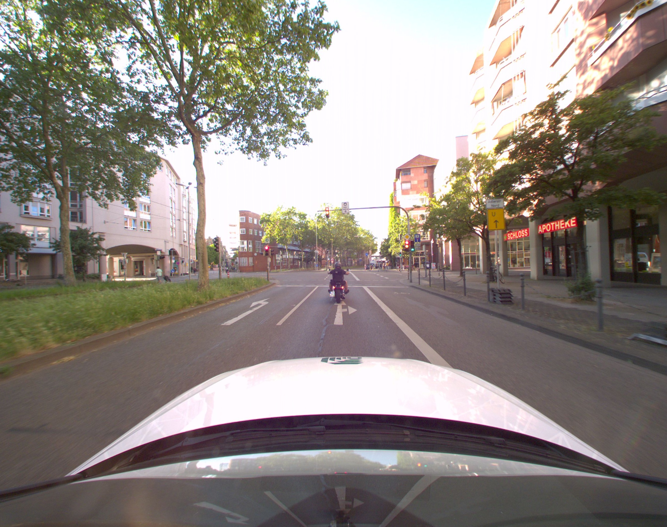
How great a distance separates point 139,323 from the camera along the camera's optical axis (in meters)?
6.20

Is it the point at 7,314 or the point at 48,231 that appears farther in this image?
the point at 48,231

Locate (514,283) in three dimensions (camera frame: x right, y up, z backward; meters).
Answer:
(9.62, -1.17, -13.62)

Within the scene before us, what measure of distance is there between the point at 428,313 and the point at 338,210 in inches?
554

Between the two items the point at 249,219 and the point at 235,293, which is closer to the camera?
the point at 235,293

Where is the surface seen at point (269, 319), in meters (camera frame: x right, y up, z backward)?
(-1.87, -1.56, -6.82)

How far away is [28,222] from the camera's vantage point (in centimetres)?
2702

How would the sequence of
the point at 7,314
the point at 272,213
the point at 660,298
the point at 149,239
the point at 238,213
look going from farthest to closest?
the point at 238,213 → the point at 272,213 → the point at 149,239 → the point at 660,298 → the point at 7,314

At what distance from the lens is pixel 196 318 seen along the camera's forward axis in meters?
7.34

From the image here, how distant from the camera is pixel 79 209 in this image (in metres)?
32.6

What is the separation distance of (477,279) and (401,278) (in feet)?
20.9

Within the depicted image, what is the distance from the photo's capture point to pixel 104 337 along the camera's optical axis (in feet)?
16.4

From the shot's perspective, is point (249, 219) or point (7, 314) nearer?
point (7, 314)

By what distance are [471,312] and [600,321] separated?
104 inches

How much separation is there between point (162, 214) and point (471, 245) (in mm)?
53135

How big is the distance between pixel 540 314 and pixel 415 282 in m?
11.1

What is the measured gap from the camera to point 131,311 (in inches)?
261

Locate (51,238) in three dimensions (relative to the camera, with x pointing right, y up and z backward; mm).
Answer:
(-33142, 2631, -28831)

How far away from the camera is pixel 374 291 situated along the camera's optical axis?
13.1 metres

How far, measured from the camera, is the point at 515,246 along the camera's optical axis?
134 feet

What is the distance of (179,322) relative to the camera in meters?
6.93

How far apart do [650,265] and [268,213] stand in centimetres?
6013

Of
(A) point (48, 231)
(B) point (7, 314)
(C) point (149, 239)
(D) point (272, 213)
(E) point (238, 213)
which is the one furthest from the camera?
(E) point (238, 213)
